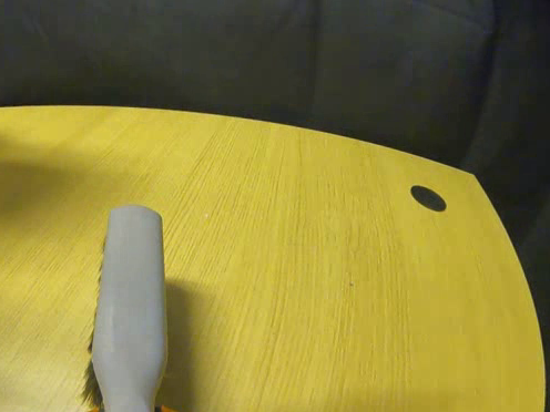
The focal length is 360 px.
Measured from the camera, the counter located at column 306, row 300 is 24.6 cm away.
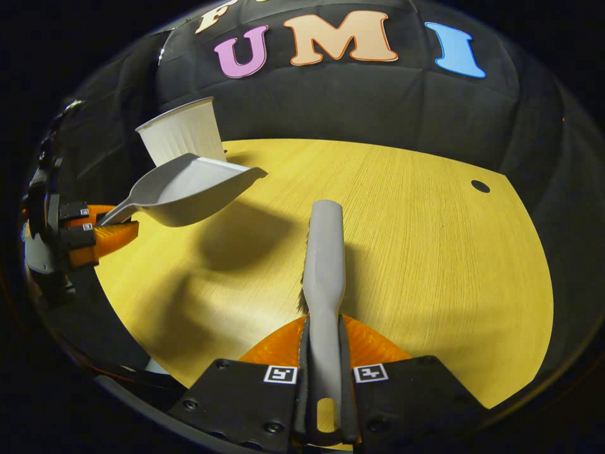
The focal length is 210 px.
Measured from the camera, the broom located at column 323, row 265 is 13.7 cm away.
